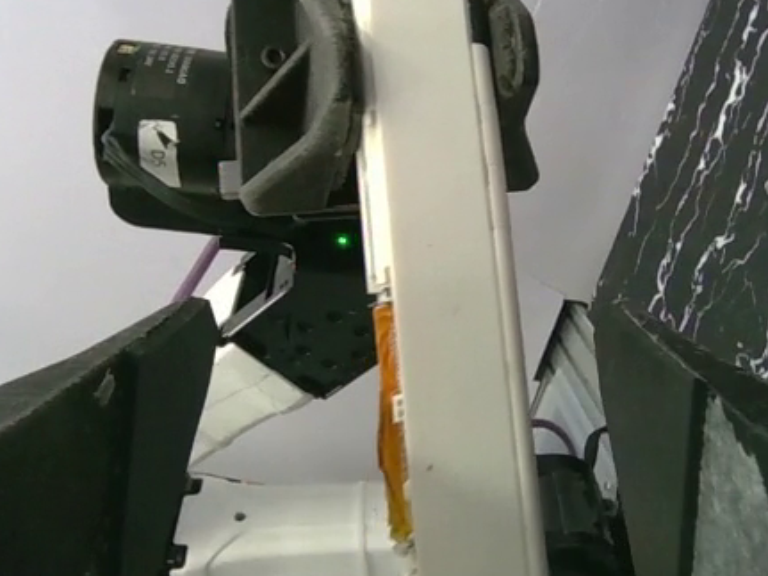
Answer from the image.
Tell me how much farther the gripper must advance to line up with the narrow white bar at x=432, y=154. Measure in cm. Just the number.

1.0

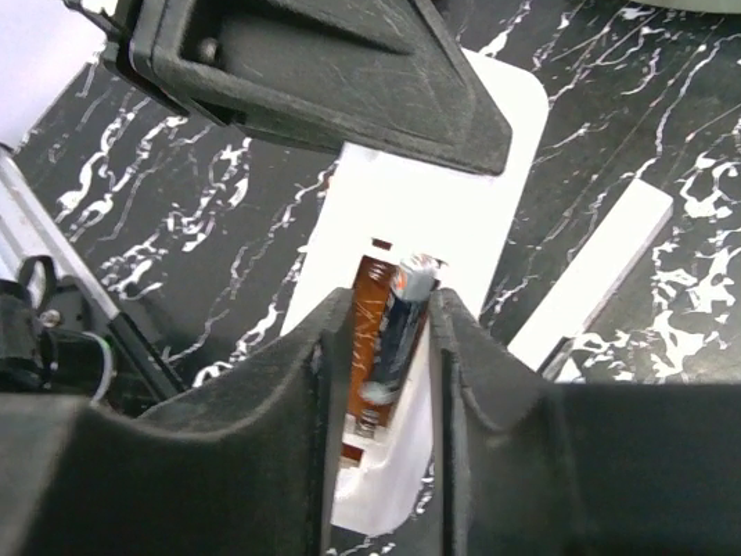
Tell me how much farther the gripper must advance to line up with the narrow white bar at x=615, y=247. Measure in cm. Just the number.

12.9

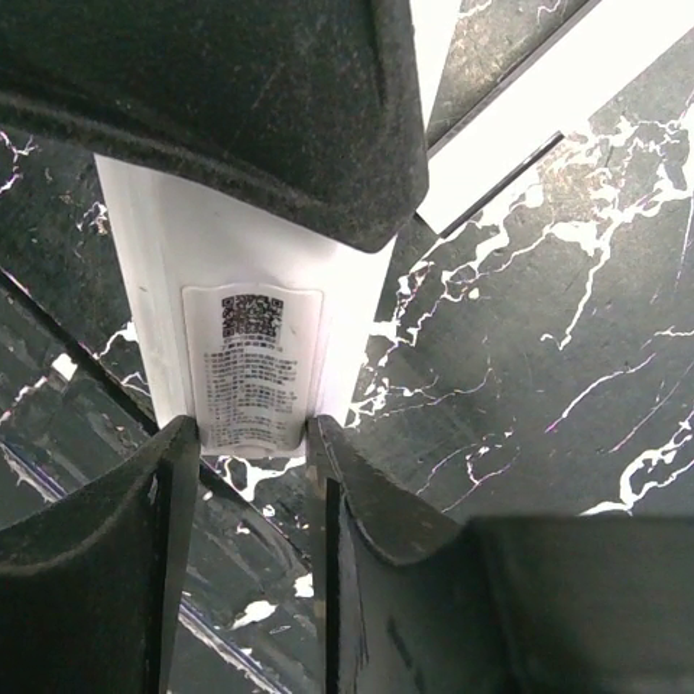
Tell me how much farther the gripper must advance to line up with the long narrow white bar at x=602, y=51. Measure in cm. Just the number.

11.3

